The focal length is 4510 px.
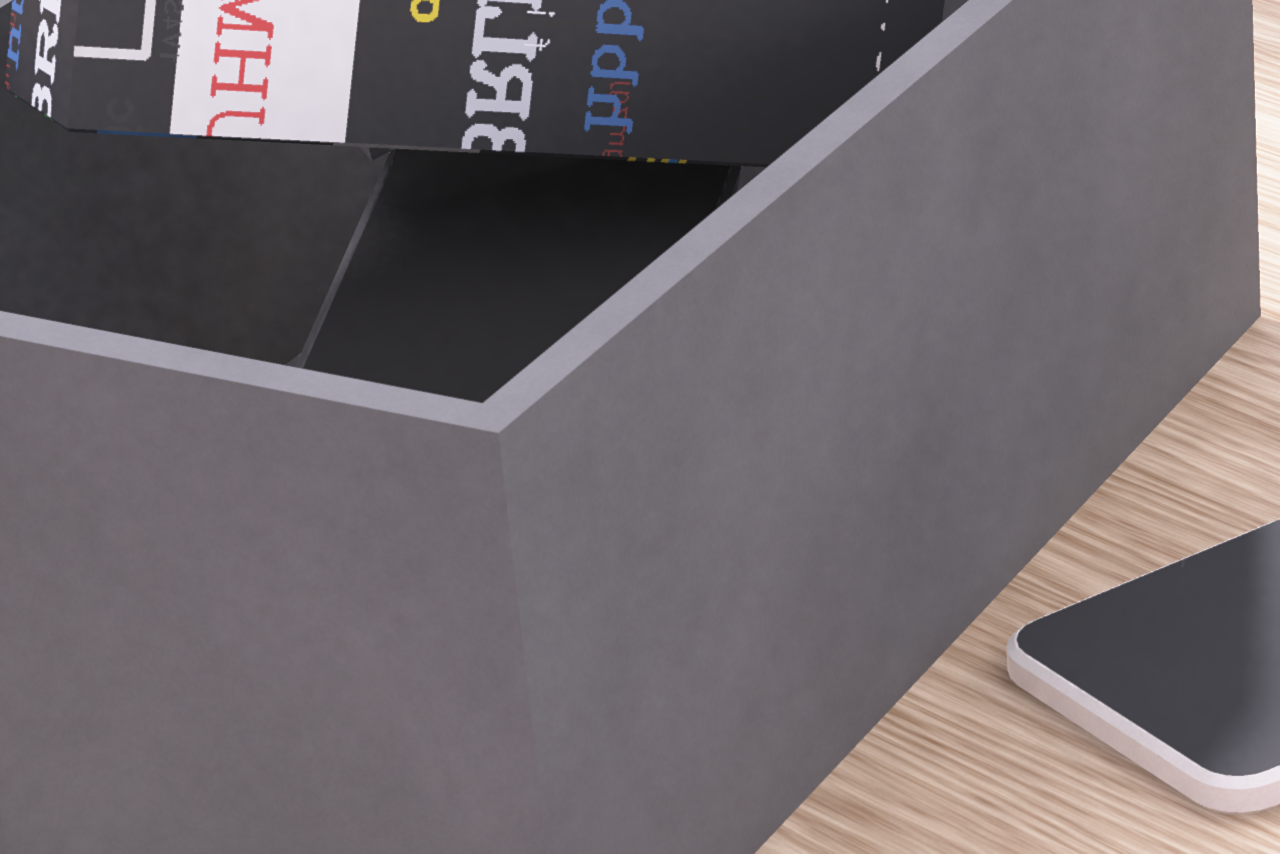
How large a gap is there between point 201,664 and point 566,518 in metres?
0.08

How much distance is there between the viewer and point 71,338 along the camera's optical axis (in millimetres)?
763

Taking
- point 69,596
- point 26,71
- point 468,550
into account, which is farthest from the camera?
point 26,71

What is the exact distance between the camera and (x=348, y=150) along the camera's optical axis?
40.17 inches

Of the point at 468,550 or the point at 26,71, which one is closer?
the point at 468,550

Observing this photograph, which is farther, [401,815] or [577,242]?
[577,242]

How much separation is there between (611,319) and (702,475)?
43mm

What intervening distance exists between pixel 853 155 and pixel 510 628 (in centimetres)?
12.6

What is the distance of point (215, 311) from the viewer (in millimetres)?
985

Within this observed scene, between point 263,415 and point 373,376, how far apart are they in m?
0.13

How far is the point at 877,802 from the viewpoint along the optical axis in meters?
0.84

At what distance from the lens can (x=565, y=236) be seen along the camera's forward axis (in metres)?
0.91

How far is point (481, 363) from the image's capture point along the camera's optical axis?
34.52 inches

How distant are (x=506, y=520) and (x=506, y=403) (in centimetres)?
1.9

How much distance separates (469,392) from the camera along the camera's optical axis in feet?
2.86

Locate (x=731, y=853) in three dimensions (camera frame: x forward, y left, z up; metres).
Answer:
(0.816, -0.017, -0.077)

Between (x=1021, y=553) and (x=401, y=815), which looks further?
(x=1021, y=553)

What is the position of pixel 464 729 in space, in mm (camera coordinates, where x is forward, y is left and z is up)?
(753, 29, -50)

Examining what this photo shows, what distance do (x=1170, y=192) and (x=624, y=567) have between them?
224 mm

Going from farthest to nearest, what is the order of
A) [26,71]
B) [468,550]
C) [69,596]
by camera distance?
[26,71] → [69,596] → [468,550]

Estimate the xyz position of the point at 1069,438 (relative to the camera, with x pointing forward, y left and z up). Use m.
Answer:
(0.918, -0.087, -0.002)

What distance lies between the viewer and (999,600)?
0.90m

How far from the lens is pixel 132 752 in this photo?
0.80 m
